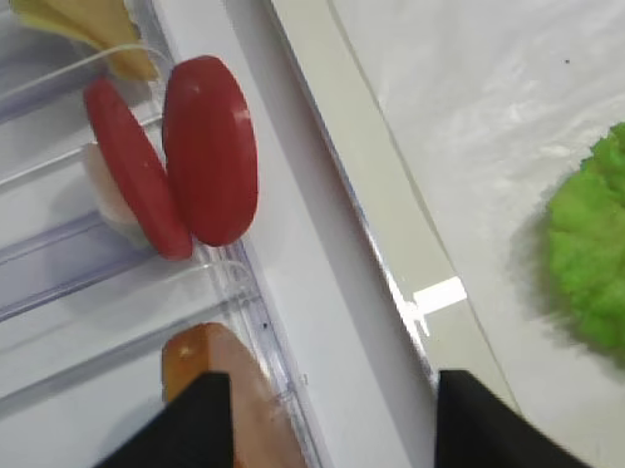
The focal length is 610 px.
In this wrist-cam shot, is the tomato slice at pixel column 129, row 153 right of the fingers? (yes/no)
no
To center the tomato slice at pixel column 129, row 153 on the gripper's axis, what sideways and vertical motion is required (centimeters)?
7.8 left, then 2.5 up
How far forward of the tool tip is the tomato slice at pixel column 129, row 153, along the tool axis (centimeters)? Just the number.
14.0
